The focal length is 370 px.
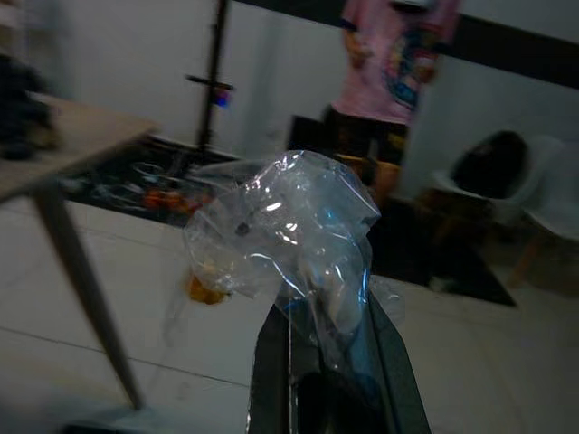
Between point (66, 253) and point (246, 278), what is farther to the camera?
point (66, 253)

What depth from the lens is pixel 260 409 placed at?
0.223 feet

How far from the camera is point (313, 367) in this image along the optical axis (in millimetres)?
72

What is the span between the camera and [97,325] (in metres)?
0.707

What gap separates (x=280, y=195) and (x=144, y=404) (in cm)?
100.0

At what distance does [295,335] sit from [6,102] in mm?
497

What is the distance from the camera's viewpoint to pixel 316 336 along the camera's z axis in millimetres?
74

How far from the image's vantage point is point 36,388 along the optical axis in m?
0.885

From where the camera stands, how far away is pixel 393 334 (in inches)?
3.30

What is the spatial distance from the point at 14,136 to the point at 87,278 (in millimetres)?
323

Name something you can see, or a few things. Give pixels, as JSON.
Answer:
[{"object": "crumpled clear plastic wrapper", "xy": [284, 226]}]

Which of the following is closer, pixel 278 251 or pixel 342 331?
pixel 342 331

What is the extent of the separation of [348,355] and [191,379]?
1058 millimetres

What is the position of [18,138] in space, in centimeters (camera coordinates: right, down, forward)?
(-30.2, -8.1, 40.5)

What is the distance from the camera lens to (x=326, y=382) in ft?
0.231

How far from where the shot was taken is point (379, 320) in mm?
80

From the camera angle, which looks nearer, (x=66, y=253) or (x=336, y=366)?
(x=336, y=366)

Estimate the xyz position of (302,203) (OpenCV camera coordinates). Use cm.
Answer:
(0.3, -0.2, 10.9)
